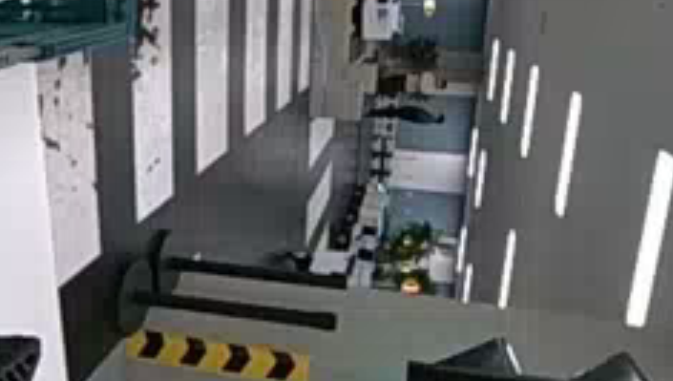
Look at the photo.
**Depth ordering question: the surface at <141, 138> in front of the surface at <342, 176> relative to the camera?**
yes

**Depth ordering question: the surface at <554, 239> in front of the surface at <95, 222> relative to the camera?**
no

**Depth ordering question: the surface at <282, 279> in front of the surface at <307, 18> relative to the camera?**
yes

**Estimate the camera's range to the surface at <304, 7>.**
5.84m

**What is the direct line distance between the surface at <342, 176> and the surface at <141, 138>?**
8.06m

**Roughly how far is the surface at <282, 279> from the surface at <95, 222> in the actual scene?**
0.96m

